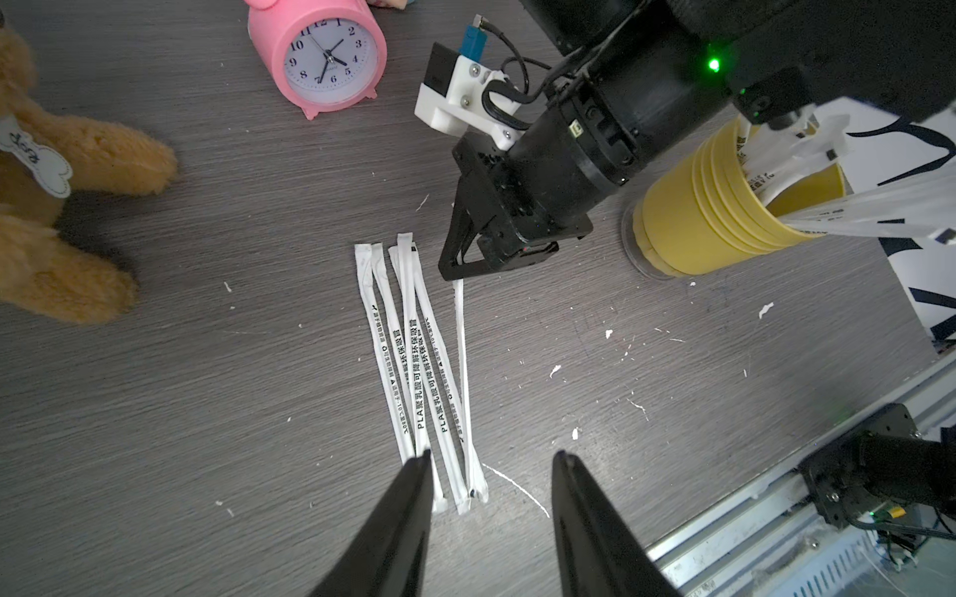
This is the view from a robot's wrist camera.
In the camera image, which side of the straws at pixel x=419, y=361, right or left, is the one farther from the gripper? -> left
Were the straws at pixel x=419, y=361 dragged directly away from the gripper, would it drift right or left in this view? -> left
